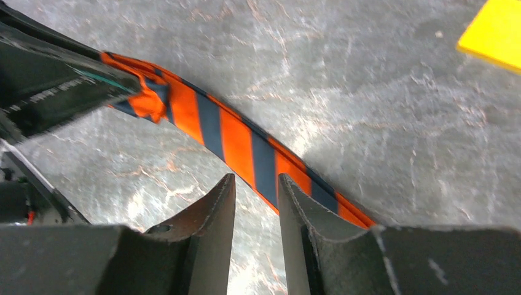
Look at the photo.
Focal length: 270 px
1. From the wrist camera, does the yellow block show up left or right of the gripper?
Right.
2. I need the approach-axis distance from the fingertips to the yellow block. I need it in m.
0.038 meters.
